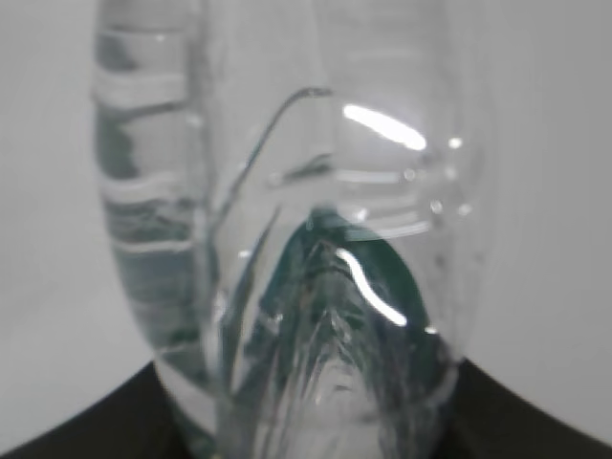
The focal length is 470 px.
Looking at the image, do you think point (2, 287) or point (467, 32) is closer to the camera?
point (2, 287)

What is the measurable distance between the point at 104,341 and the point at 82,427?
0.30 meters

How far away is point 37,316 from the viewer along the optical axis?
0.27 m

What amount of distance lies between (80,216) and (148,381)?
256 mm

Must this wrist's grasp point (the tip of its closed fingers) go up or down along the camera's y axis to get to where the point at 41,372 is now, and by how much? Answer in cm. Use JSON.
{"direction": "down", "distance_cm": 6.9}

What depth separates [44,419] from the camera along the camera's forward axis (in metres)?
0.28

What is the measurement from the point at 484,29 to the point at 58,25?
27.9 centimetres

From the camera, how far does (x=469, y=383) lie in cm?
7.8

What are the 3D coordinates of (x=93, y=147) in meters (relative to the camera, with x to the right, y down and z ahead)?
(-0.142, -0.043, 0.311)

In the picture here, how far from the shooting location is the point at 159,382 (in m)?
0.08

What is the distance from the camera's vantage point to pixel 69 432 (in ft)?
0.21

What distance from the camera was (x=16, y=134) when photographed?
9.87 inches

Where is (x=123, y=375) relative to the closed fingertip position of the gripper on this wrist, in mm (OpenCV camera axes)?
(-141, 100, 243)

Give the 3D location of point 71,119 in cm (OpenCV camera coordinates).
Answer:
(-14.6, -5.8, 29.2)

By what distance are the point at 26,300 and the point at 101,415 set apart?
9.19 inches

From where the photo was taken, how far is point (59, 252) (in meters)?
0.29

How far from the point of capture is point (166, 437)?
63 millimetres

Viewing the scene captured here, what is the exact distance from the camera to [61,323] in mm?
293

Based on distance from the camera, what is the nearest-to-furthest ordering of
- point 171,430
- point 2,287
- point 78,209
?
point 171,430
point 2,287
point 78,209

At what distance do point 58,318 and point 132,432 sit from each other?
264 mm

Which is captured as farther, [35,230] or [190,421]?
[35,230]

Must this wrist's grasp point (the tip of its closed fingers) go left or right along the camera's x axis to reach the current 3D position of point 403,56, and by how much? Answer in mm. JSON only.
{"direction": "right", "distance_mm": 70}

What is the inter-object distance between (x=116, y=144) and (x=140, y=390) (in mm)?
270

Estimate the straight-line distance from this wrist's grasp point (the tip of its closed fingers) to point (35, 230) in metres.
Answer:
0.21

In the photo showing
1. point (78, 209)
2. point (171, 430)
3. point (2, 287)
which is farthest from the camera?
point (78, 209)

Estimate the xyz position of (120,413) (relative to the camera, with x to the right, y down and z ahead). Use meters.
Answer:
(-0.027, 0.029, 0.069)
